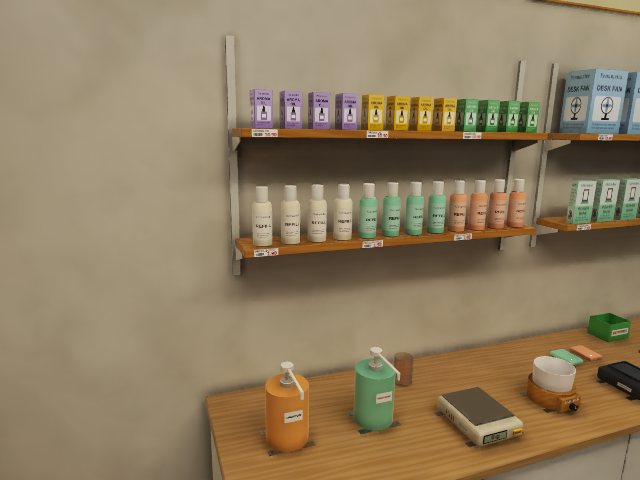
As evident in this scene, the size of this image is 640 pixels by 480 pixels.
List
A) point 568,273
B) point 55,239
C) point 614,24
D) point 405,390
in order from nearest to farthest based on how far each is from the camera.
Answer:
point 55,239 < point 405,390 < point 614,24 < point 568,273

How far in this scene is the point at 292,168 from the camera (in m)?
1.431

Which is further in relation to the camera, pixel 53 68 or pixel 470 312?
pixel 470 312

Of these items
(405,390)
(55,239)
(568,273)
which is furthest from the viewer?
(568,273)

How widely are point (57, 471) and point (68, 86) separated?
1.130m

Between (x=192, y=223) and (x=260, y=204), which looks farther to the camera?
(x=192, y=223)

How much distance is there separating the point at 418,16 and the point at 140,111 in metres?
0.913

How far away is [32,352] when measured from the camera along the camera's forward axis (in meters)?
1.286

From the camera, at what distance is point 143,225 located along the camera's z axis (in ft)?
4.310

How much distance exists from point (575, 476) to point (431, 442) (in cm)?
47.1

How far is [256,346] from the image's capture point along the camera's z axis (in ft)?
5.008

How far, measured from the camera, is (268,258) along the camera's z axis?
1471 millimetres

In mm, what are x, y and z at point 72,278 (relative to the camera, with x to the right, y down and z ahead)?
(-695, 108, 1279)

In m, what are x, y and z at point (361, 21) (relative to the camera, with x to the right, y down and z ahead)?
(0.128, -0.673, 1.403)

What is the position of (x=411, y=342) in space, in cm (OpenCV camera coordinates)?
(35.2, 39.4, 175.3)

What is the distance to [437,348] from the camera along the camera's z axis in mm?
1805

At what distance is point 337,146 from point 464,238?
1.718 ft

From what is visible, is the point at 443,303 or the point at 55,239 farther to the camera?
the point at 443,303

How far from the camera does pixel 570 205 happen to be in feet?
5.604

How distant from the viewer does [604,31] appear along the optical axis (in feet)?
5.711

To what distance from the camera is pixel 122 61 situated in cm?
120.3

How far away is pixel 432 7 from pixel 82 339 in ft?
4.887

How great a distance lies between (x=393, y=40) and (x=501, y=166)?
63.1 centimetres
